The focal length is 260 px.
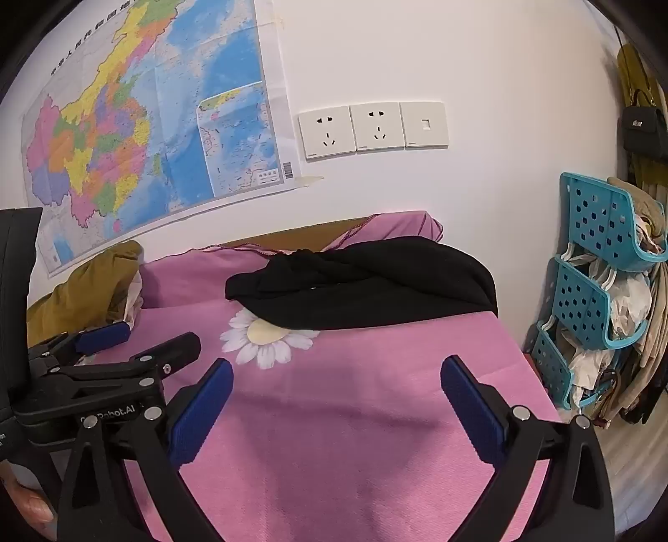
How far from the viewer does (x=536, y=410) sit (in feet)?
0.55

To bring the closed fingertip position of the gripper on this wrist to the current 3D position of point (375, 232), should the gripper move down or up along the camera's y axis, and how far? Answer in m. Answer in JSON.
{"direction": "up", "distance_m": 0.127}

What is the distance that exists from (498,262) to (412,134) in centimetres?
35.4

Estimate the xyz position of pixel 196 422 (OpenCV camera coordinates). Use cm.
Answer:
(-4.8, 4.8, 6.9)

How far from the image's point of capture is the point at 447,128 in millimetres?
376

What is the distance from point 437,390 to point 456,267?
0.20 metres

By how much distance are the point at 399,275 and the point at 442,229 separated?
0.19 m

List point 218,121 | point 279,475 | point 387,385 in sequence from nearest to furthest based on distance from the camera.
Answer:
point 279,475
point 387,385
point 218,121

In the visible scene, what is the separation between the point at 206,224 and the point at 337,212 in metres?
0.25

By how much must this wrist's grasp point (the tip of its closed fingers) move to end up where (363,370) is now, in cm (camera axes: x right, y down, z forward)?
(2.9, 5.5, 13.0)

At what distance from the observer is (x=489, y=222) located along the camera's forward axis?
1.556 ft

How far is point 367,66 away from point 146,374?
48.2 centimetres

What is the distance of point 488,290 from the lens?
1.121 feet

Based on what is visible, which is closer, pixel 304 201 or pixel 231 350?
pixel 231 350

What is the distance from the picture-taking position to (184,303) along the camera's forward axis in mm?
476

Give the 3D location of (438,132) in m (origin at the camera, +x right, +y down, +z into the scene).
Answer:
(0.186, -0.273, 0.379)

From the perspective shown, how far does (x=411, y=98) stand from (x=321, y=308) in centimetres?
38.4

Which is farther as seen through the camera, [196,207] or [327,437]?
[196,207]

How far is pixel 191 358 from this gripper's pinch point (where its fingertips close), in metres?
0.09

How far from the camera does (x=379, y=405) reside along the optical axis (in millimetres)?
220

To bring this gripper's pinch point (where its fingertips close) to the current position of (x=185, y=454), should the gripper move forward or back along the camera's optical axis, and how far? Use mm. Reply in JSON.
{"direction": "back", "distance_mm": 72}

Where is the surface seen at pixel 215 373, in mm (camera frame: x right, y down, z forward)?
(-50, 38, 94)

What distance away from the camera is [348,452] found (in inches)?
7.14

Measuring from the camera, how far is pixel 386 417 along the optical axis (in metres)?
0.21

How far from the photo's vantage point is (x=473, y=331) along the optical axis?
27.9 centimetres

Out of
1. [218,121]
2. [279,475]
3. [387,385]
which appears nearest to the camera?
[279,475]

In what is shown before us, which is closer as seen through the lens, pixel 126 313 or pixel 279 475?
pixel 279 475
